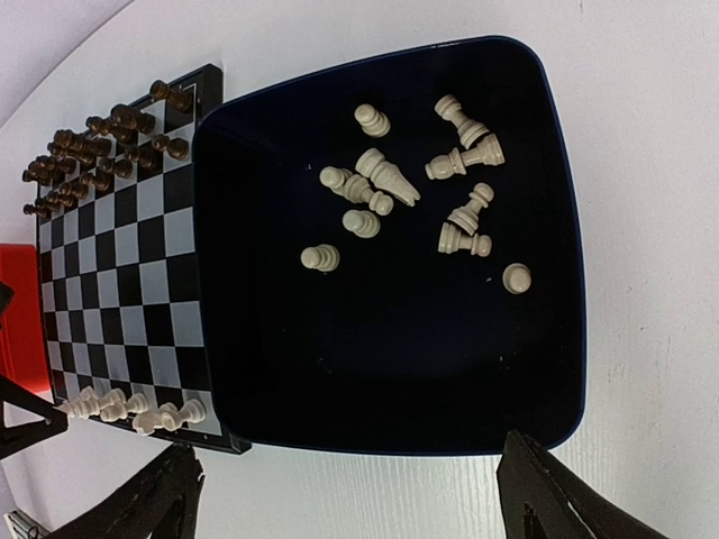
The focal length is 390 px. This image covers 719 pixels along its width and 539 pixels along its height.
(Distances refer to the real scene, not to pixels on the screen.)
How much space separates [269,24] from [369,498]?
34.4 cm

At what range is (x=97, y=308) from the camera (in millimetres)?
289

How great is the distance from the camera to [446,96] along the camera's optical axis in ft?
0.64

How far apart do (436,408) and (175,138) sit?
0.25 metres

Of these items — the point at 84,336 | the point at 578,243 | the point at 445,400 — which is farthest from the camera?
the point at 84,336

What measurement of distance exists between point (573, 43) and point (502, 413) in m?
0.22

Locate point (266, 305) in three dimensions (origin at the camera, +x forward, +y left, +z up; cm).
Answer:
(24.4, 5.4, -2.3)

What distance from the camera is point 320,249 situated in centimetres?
21.5

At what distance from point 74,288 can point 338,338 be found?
0.27 m

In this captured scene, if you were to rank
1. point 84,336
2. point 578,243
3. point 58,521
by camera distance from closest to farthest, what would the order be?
point 578,243
point 84,336
point 58,521

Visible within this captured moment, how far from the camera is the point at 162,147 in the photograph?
0.23m

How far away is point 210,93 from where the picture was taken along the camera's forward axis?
0.825ft

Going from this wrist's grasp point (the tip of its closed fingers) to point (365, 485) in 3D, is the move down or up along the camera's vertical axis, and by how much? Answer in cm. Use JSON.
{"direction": "down", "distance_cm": 8.8}

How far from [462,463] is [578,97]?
22.4cm

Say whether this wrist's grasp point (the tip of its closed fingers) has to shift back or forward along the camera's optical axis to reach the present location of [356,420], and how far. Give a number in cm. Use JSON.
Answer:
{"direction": "forward", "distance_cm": 9.9}

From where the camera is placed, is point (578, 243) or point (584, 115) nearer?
point (578, 243)

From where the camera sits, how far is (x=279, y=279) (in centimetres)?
24.1

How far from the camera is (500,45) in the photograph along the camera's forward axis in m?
0.14

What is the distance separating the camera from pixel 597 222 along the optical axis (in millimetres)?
179

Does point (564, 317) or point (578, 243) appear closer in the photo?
point (578, 243)

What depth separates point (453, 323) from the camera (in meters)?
0.20

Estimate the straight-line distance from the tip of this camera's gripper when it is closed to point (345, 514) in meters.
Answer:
0.18

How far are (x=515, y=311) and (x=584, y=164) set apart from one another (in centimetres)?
9.1

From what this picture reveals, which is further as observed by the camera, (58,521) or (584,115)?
(58,521)

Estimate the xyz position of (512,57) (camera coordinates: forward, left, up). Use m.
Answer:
(0.149, -0.074, 0.098)

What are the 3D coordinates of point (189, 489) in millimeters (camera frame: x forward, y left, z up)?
(85, 43, -58)

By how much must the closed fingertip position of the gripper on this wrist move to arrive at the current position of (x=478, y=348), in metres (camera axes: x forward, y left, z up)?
(0.107, -0.070, 0.009)
